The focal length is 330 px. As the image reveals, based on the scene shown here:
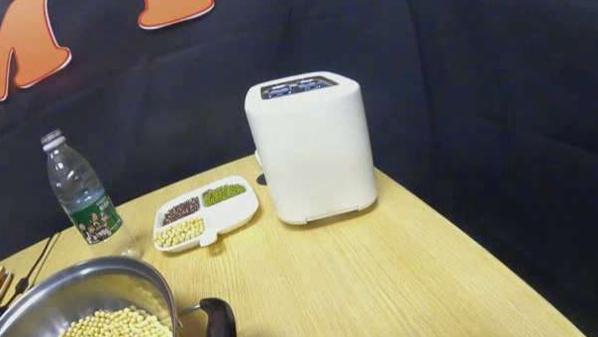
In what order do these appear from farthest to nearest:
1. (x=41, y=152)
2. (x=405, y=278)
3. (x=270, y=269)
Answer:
(x=41, y=152) → (x=270, y=269) → (x=405, y=278)

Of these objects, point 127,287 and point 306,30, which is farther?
point 306,30

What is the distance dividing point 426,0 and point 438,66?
0.682 ft

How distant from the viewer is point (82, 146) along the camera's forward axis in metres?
0.600

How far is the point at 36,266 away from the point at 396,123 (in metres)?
0.917

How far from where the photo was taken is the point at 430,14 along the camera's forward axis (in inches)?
26.24

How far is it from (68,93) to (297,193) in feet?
1.948

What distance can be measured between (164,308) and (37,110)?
0.627m

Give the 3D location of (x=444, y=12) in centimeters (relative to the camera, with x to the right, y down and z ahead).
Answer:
(34.3, -45.4, 63.5)

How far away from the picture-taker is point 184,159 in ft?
2.276

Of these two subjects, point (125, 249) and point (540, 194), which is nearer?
point (125, 249)

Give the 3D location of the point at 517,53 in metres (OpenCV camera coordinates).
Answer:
(0.449, -0.306, 0.515)

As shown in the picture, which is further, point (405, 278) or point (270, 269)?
point (270, 269)

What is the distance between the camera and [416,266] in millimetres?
265

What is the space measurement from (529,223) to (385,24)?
2.113ft

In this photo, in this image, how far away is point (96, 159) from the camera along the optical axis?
0.621m

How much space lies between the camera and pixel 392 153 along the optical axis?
2.739ft

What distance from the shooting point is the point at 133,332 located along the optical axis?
23.1 centimetres

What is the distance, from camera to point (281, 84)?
43.5 centimetres

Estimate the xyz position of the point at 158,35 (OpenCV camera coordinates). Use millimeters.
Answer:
(-294, -344, 591)

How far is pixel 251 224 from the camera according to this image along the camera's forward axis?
402 millimetres

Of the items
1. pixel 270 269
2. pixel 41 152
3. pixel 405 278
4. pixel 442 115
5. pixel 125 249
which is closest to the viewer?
pixel 405 278

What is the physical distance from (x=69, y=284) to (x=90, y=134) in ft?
1.526
